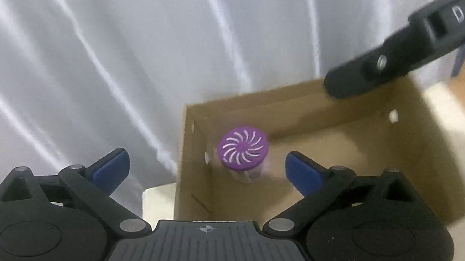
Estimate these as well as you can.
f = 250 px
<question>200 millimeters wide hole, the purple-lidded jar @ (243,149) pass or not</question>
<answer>Yes</answer>
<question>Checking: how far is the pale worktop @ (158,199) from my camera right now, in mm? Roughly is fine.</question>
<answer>About 354 millimeters</answer>
